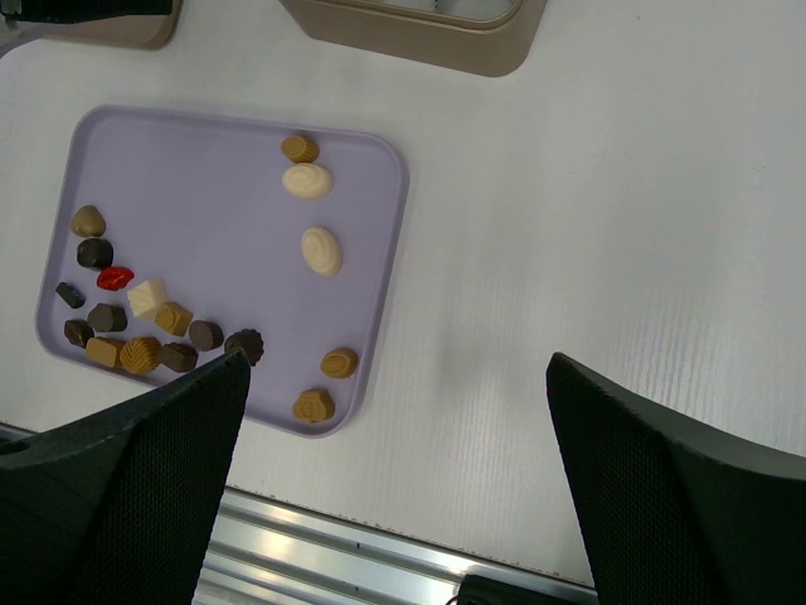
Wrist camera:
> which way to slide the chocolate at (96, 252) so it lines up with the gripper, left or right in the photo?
right
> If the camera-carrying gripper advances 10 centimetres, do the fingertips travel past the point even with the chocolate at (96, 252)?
no
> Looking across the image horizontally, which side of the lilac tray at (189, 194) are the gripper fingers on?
right
